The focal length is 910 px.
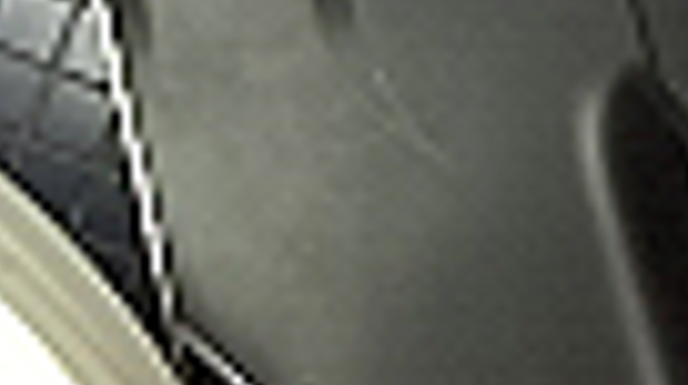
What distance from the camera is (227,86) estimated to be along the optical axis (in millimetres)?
387

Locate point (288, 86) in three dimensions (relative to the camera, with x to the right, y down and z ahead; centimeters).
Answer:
(-2.2, -4.5, 38.7)

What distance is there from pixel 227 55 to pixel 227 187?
0.06 metres

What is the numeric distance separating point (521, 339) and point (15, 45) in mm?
263

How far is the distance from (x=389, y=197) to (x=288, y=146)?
0.05 m

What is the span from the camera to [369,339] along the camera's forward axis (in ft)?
1.23

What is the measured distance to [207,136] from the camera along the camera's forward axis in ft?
1.26

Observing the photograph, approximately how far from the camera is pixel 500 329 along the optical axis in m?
0.38

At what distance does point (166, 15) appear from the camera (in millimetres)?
390

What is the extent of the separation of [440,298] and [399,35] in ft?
0.37

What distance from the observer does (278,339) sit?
14.69 inches

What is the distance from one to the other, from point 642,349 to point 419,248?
10.4 cm

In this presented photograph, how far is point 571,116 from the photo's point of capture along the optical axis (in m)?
0.38

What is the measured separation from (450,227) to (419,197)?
0.059 ft

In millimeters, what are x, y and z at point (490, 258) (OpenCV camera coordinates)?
(62, 28, 379)

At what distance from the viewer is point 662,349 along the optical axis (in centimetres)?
36.9

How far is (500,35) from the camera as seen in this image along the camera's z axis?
389 millimetres

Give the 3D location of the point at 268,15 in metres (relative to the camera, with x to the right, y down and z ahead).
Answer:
(-0.031, -0.075, 0.390)
